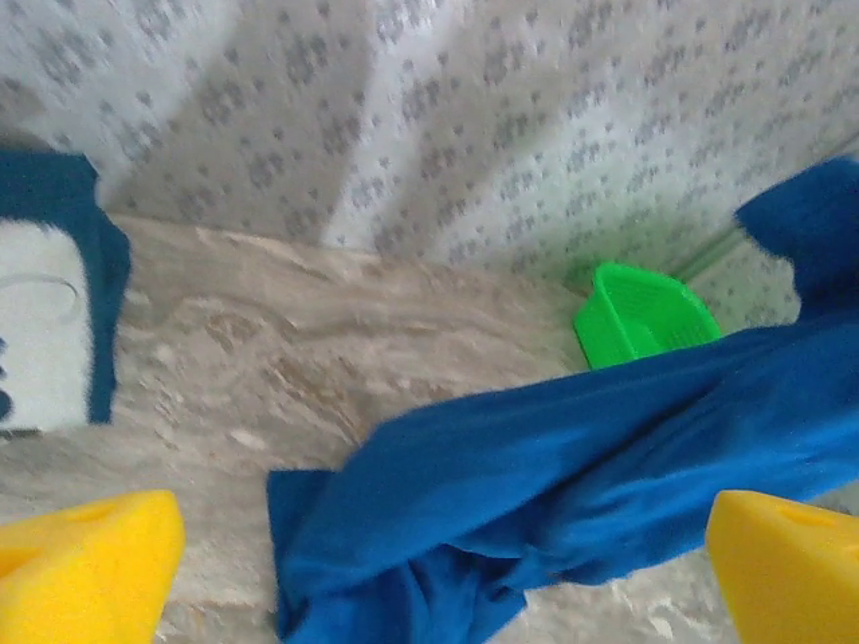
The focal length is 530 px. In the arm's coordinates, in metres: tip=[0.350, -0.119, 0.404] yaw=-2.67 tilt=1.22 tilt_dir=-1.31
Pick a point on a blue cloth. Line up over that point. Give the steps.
Blue cloth: at (48, 208)
Going straight down, the gripper lands: below the image
Error right in the image ≈ -0.177 m
Error up in the image ≈ 0.255 m
Image right, in the arm's axes = (cos(yaw), sin(yaw)) = (cos(-2.67), sin(-2.67)) = (-0.891, -0.454)
Image up, in the arm's axes = (-sin(yaw), cos(yaw)) = (0.454, -0.891)
Move = error right * image right + error up * image up = -0.177 * (-0.891, -0.454) + 0.255 * (0.454, -0.891) = (0.273, -0.147) m
Target = tip + move = (0.350, -0.119) + (0.273, -0.147) = (0.623, -0.266) m
Length of the move = sqrt(0.273^2 + (-0.147)^2) = 0.310 m
Lined up to begin with (within 0.02 m)? 0.310 >= 0.02, so no
